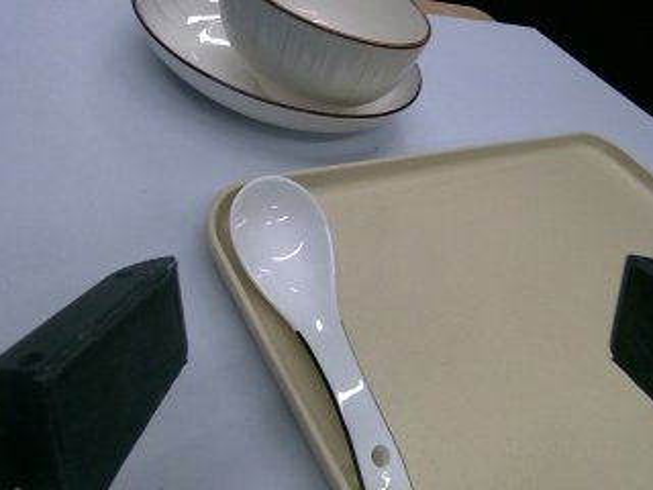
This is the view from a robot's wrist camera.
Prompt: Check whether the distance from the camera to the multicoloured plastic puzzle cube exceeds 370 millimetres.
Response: not found

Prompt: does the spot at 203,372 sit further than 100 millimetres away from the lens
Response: yes

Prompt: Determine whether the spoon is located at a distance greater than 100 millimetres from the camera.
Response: yes

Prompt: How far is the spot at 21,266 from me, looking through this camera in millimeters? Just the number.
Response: 156

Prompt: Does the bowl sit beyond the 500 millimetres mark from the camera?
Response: no

